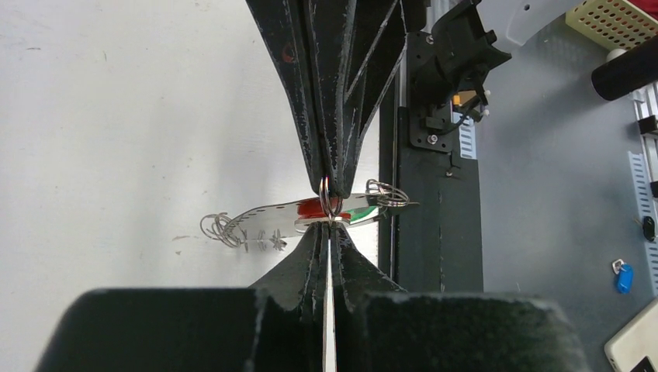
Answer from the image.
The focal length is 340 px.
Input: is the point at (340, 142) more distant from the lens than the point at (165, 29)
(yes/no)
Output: no
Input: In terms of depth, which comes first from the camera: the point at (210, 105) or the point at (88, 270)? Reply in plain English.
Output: The point at (88, 270) sits closer.
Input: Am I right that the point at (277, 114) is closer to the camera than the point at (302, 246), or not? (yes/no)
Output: no
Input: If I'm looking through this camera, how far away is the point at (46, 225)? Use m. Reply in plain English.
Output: About 0.334 m.
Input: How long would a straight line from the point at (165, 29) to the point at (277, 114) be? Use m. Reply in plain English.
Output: Roughly 0.173 m in a straight line.
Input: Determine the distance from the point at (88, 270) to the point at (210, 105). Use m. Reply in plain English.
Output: My estimate is 0.222 m.
